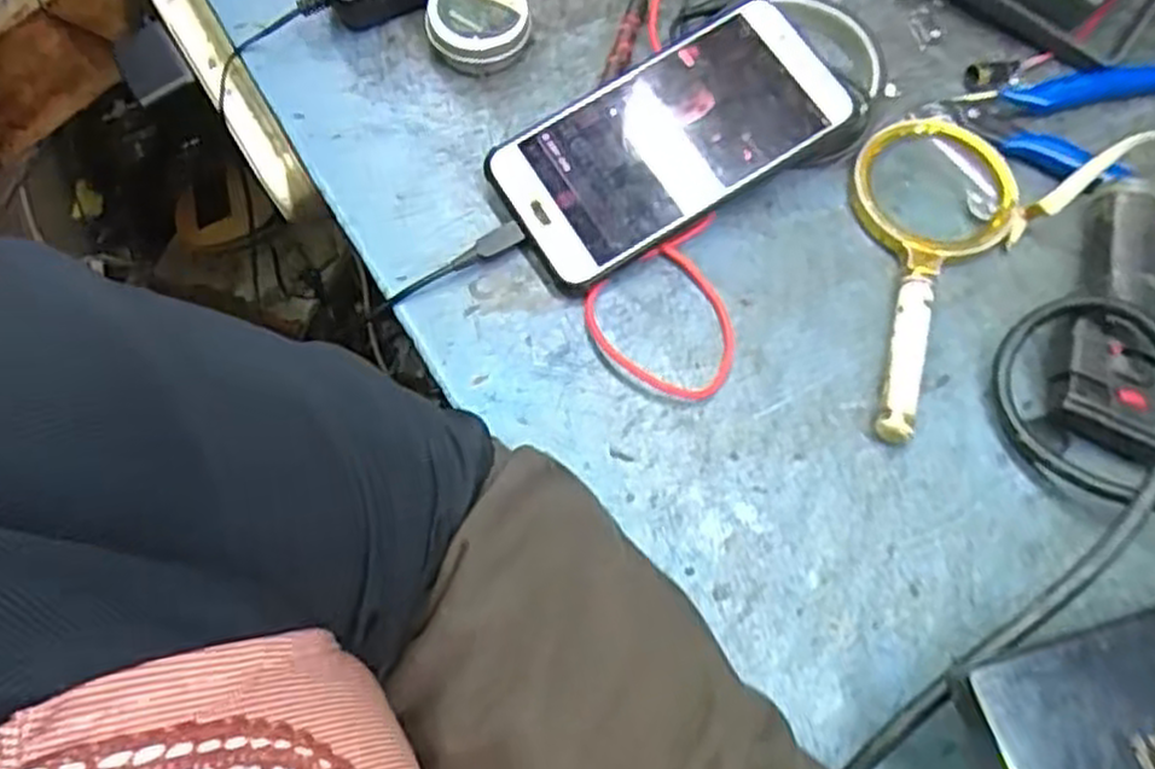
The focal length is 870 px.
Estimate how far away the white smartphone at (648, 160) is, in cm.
39.2
